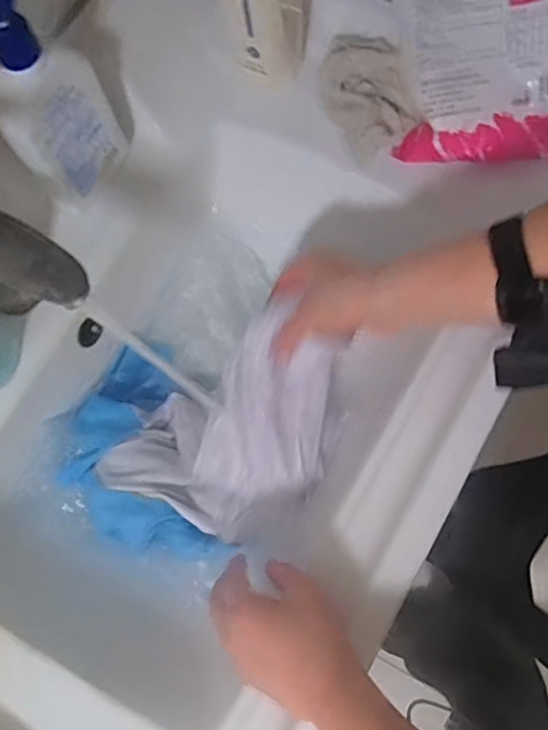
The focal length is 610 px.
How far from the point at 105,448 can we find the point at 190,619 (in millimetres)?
172

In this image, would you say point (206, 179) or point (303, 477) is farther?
point (206, 179)

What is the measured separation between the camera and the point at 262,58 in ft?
1.884

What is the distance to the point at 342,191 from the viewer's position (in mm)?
603

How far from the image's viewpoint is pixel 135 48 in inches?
22.18

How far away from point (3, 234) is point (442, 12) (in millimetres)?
388

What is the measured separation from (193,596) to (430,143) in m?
0.458

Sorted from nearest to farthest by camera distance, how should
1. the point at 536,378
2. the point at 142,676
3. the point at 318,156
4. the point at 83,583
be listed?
the point at 536,378
the point at 142,676
the point at 83,583
the point at 318,156

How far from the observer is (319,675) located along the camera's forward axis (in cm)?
36.6

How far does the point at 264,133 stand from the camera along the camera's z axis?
593 mm

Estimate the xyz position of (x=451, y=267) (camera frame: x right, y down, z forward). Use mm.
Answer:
(112, -60, 388)

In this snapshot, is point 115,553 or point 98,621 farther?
point 115,553

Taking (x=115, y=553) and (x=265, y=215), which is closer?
(x=115, y=553)

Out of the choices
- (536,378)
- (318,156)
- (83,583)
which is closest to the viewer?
(536,378)

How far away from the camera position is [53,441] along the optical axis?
579 mm

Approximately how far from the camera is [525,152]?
548 mm

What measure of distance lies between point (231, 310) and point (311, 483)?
0.709 feet

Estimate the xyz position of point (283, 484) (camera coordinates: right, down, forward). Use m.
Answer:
(0.008, 0.106, 0.526)

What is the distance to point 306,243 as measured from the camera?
64.8 centimetres

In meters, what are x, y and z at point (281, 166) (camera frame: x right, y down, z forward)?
(0.008, -0.188, 0.607)

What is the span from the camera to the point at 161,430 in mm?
573

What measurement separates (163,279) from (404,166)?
0.860ft

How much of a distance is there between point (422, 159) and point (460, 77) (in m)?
0.070
